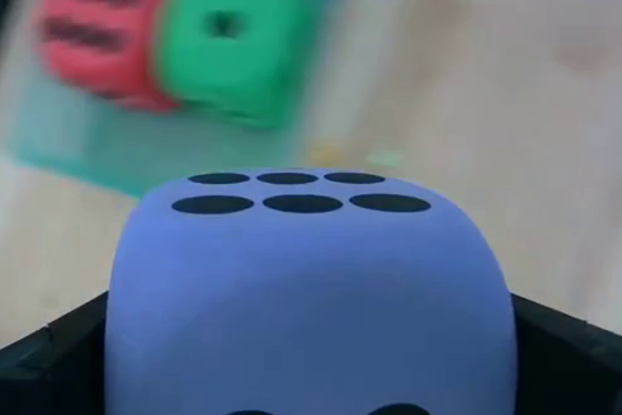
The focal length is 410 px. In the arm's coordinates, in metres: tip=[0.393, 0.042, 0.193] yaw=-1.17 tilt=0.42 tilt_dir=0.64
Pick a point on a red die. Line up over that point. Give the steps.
Red die: at (98, 17)
Spot straight below the gripper: (304, 289)
Offset right in the image ≈ -0.122 m
Offset up in the image ≈ 0.147 m
Image right, in the arm's axes = (cos(yaw), sin(yaw)) = (cos(-1.17), sin(-1.17)) = (0.390, -0.921)
Image up, in the arm's axes = (-sin(yaw), cos(yaw)) = (0.921, 0.390)
Move = offset right * image right + offset up * image up = -0.122 * (0.390, -0.921) + 0.147 * (0.921, 0.390) = (0.088, 0.170) m
Goal = tip + move = (0.393, 0.042) + (0.088, 0.170) = (0.481, 0.212) m
Length of the move = sqrt(0.088^2 + 0.170^2) = 0.191 m
Lined up before the move (within 0.02 m)? 0.191 >= 0.02, so no
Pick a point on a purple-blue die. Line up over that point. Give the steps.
Purple-blue die: at (311, 312)
Spot straight below the gripper: (304, 289)
Offset right in the image ≈ 0.002 m
Offset up in the image ≈ 0.002 m
Image right, in the arm's axes = (cos(yaw), sin(yaw)) = (cos(-1.17), sin(-1.17)) = (0.390, -0.921)
Image up, in the arm's axes = (-sin(yaw), cos(yaw)) = (0.921, 0.390)
Move = offset right * image right + offset up * image up = 0.002 * (0.390, -0.921) + 0.002 * (0.921, 0.390) = (0.003, -0.001) m
Goal = tip + move = (0.393, 0.042) + (0.003, -0.001) = (0.396, 0.041) m
Length of the move = sqrt(0.003^2 + (-0.001)^2) = 0.003 m
Lined up before the move (within 0.02 m)? 0.003 < 0.02, so yes
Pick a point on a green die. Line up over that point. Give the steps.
Green die: at (235, 28)
Spot straight below the gripper: (304, 289)
Offset right in the image ≈ -0.040 m
Offset up in the image ≈ 0.134 m
Image right, in the arm's axes = (cos(yaw), sin(yaw)) = (cos(-1.17), sin(-1.17)) = (0.390, -0.921)
Image up, in the arm's axes = (-sin(yaw), cos(yaw)) = (0.921, 0.390)
Move = offset right * image right + offset up * image up = -0.040 * (0.390, -0.921) + 0.134 * (0.921, 0.390) = (0.108, 0.089) m
Goal = tip + move = (0.393, 0.042) + (0.108, 0.089) = (0.501, 0.131) m
Length of the move = sqrt(0.108^2 + 0.089^2) = 0.140 m
Lined up before the move (within 0.02 m)? 0.140 >= 0.02, so no
